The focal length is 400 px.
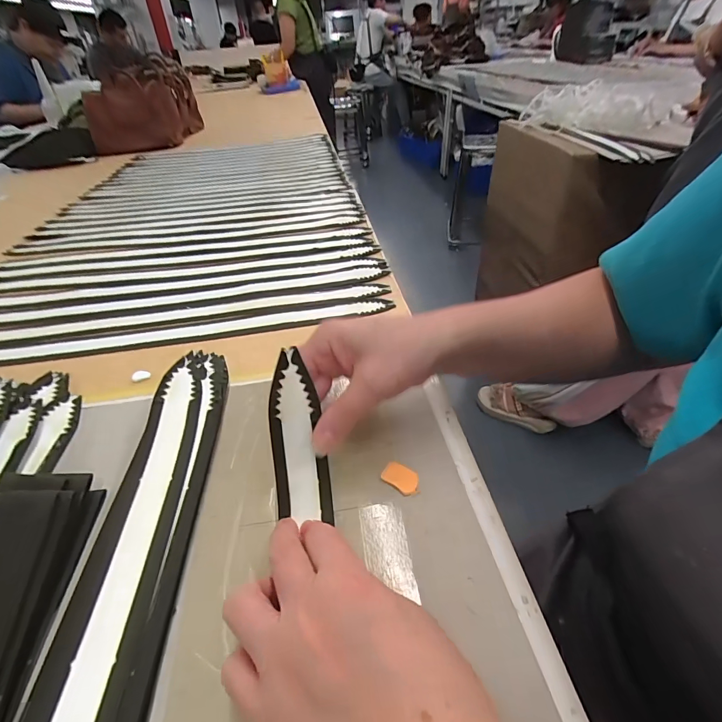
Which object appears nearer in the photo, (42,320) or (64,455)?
(64,455)

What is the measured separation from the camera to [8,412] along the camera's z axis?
316 mm

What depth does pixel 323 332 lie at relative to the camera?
274 millimetres

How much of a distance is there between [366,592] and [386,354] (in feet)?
0.446

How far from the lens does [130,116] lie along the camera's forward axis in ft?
4.169

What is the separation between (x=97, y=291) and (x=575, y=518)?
2.011 feet

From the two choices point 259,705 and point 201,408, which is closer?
point 259,705

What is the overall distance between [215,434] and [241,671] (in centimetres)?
16.6

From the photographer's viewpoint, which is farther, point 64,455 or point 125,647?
point 64,455

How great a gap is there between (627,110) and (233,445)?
144.7 cm

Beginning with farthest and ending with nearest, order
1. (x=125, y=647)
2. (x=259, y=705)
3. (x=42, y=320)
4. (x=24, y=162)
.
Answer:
(x=24, y=162) > (x=42, y=320) > (x=125, y=647) > (x=259, y=705)

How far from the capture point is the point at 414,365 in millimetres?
267

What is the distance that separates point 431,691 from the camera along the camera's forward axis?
14.7 centimetres

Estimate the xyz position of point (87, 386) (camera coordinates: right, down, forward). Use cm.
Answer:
(-25.7, 2.4, 37.5)

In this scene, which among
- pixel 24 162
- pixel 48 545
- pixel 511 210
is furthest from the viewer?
pixel 511 210

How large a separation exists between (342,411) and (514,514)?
75.3cm

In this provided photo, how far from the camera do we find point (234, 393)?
1.187 feet

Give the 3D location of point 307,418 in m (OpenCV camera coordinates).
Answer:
(-0.037, 0.039, 0.272)

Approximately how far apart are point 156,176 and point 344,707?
1197mm

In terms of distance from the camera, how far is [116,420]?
34.4 cm

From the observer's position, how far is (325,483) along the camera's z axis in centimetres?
26.1

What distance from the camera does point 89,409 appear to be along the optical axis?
354mm

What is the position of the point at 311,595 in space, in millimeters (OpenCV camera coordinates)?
(-22, 106, 180)
